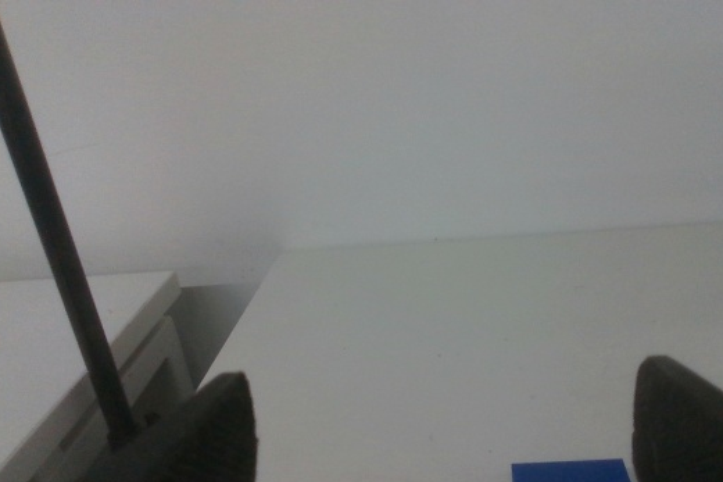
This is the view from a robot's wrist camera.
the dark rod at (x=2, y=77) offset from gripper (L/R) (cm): 24.5 to the left
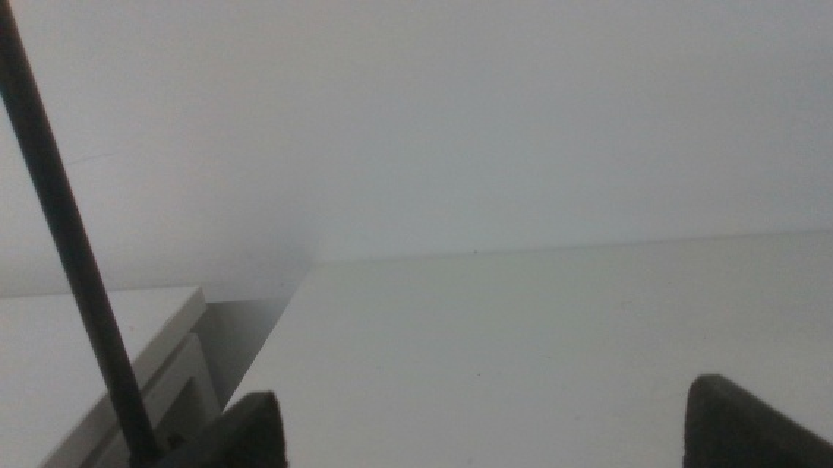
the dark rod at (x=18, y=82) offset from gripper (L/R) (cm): 24.5 to the left
